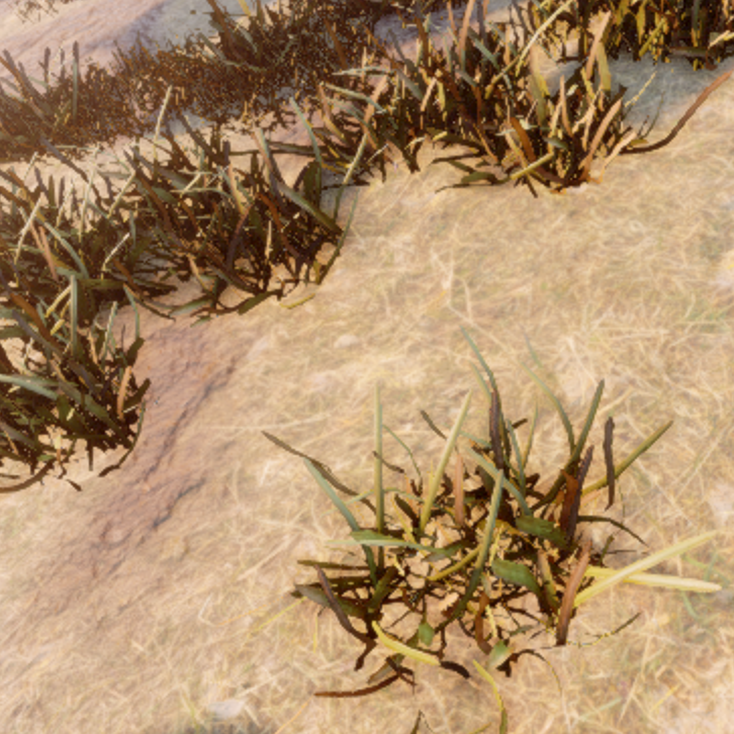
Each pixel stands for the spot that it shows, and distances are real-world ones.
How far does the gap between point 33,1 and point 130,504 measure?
14672 mm

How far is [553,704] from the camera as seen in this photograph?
3.20m

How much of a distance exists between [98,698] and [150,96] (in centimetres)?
813

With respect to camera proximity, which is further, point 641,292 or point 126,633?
point 641,292

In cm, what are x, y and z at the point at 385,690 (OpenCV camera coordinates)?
(11, 185, 357)

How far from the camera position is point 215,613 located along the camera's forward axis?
14.2 feet

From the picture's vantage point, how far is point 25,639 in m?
4.64

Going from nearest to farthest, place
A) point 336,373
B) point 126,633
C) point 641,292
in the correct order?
point 126,633
point 641,292
point 336,373

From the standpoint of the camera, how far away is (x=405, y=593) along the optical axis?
145 inches

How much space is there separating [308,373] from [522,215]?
2426 millimetres

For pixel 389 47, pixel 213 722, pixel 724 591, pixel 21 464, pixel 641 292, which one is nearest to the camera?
pixel 724 591

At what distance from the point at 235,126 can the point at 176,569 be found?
6251 mm

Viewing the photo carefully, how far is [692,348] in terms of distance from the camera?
4373 mm

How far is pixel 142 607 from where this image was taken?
4.54 meters

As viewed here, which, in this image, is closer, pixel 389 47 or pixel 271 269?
pixel 271 269

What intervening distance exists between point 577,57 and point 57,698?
7501 millimetres

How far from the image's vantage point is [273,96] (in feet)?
27.6

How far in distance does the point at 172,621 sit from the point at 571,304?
3.70 meters

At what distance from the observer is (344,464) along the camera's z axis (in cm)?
485

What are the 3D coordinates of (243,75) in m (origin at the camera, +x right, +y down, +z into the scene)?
(-1.59, -3.96, 9.71)

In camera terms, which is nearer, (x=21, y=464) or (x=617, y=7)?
(x=21, y=464)

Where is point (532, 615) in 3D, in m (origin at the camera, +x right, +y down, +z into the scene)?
(0.92, 1.39, 3.39)

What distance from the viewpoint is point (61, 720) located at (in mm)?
4098
